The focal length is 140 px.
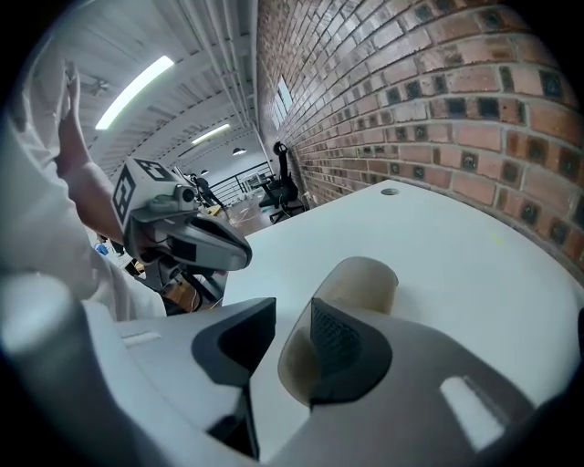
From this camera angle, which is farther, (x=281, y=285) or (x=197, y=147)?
(x=197, y=147)

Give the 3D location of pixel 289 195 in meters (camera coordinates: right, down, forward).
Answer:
(-0.047, -0.514, 1.908)

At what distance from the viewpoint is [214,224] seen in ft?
0.52

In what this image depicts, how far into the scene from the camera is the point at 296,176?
2.07 meters

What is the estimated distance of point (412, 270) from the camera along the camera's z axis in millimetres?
167

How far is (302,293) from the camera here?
0.21 meters

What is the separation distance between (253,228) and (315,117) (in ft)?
6.52

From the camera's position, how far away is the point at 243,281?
0.27m

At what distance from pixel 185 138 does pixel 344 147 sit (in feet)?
16.03

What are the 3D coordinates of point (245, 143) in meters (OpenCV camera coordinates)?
(-1.486, -2.791, 3.797)

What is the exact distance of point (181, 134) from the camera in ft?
9.04

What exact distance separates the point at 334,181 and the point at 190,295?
7.080 feet

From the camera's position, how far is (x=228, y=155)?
12.664 feet

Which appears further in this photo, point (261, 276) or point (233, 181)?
point (233, 181)

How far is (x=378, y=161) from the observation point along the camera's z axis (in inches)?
18.57

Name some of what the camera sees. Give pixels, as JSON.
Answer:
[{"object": "tan glasses case", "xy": [365, 278]}]

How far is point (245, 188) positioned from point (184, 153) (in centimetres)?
250.1
